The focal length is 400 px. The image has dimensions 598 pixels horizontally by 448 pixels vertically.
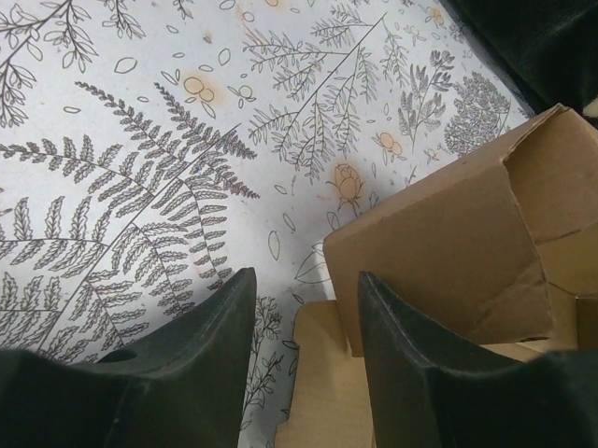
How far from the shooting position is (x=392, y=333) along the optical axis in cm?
8.7

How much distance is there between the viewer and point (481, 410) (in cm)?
4.7

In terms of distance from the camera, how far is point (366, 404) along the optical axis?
167mm

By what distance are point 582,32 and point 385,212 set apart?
247 mm

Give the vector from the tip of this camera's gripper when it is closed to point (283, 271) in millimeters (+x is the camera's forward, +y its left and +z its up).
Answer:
(19, 10, 1)

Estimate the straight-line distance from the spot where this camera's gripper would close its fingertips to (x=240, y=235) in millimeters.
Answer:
34

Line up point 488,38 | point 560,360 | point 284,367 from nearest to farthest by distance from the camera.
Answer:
point 560,360 < point 284,367 < point 488,38

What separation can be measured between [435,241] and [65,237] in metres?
0.119

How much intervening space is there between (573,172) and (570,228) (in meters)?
0.019

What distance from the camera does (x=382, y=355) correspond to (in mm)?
96

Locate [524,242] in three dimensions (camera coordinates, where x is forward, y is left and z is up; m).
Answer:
(0.108, -0.062, -0.005)

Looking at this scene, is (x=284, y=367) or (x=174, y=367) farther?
(x=284, y=367)

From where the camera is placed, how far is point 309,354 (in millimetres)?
162

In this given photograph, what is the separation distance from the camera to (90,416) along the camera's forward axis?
45mm

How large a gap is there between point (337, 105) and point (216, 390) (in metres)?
0.167

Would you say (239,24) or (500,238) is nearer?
(500,238)

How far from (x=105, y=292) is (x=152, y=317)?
17 millimetres

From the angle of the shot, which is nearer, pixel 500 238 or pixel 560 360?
pixel 560 360

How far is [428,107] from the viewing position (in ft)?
0.848

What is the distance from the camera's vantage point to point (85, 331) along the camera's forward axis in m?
0.126

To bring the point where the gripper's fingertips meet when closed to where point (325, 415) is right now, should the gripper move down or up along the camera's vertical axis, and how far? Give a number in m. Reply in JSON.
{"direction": "down", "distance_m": 0.055}

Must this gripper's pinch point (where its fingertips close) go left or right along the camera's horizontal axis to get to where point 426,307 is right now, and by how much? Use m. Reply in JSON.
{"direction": "right", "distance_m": 0.039}

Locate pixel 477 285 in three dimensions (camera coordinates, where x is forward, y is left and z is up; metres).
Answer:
(0.119, -0.054, -0.019)

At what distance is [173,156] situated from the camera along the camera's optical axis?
158mm

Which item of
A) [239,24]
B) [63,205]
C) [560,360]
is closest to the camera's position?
[560,360]

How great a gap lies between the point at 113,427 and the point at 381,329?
65mm

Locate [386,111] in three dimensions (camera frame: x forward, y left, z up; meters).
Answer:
(0.235, -0.052, 0.066)
